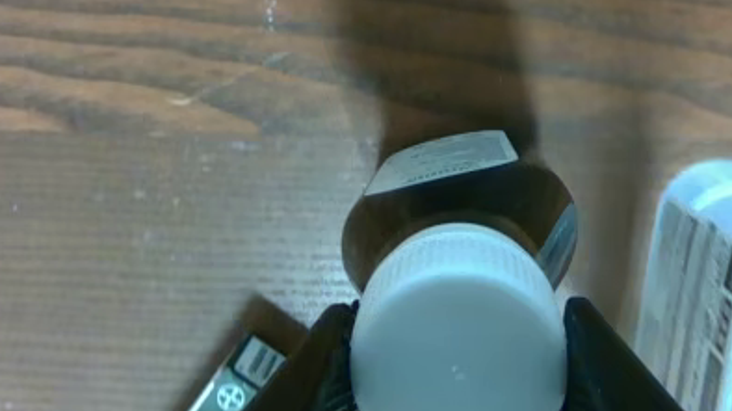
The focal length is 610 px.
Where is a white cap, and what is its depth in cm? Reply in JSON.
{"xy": [459, 361], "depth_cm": 7.8}
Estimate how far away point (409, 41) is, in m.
0.185
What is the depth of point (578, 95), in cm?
18.8
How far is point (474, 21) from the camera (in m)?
0.185
